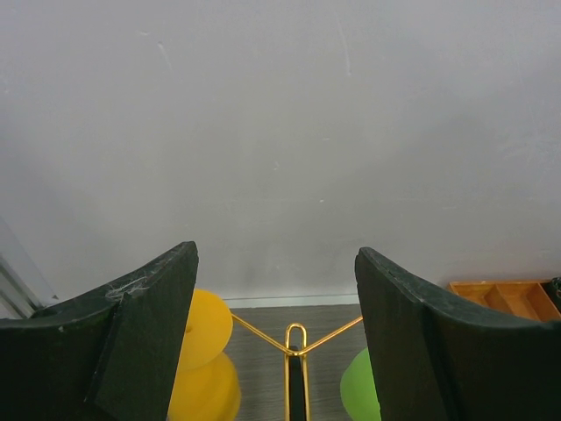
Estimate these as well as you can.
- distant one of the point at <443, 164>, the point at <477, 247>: the point at <477, 247>
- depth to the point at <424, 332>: 8.0 centimetres
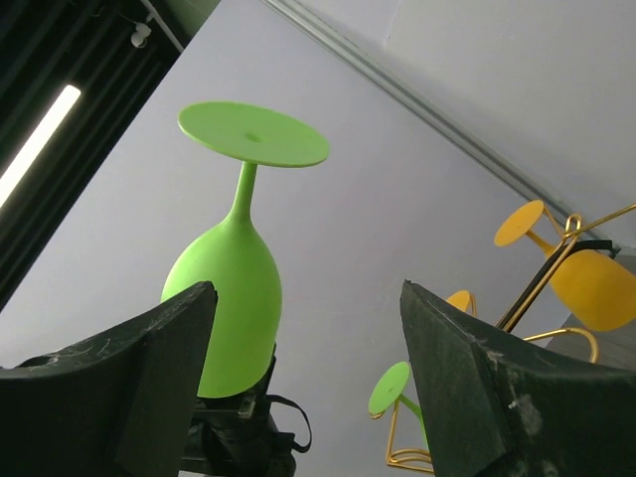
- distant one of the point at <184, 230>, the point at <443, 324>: the point at <184, 230>
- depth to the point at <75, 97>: 235.8 centimetres
